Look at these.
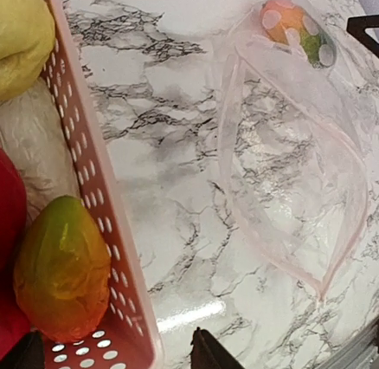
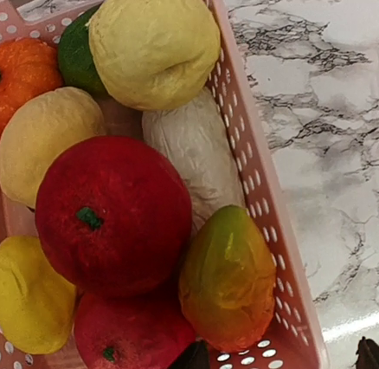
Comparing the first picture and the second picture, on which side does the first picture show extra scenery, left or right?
Right.
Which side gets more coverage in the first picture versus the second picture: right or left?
Right.
